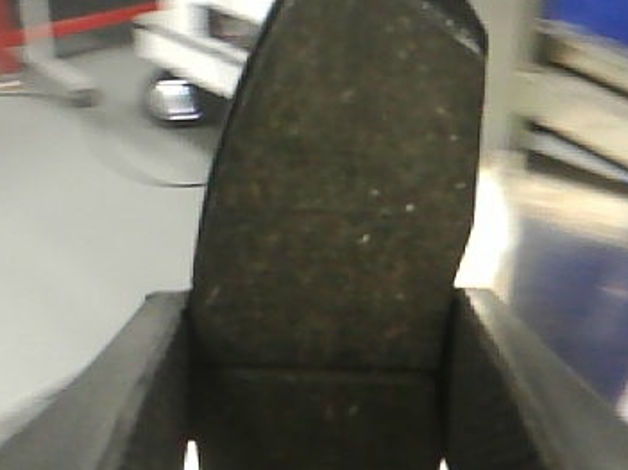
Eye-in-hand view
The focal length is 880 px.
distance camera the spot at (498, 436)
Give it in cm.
I'd estimate 9.3 centimetres.
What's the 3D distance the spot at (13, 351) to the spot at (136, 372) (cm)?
Approximately 182.6 centimetres.
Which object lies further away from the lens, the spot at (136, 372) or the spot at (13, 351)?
The spot at (13, 351) is further.
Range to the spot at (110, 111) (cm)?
It's about 284.0 centimetres away.
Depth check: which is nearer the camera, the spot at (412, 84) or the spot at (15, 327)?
The spot at (412, 84) is closer.
